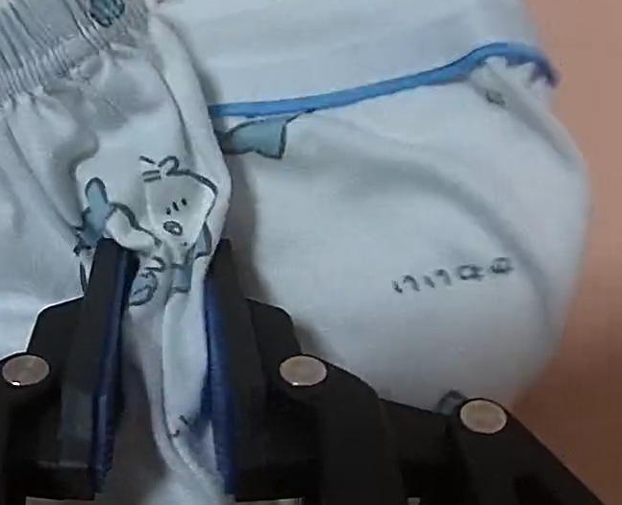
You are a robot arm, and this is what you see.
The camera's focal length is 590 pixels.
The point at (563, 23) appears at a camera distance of 143 millimetres.
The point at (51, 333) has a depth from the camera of 85 millimetres.
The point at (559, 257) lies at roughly 105 millimetres from the camera.
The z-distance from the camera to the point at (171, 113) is 112 millimetres.
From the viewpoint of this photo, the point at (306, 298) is 110 millimetres away.
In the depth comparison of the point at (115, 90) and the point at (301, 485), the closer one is the point at (301, 485).
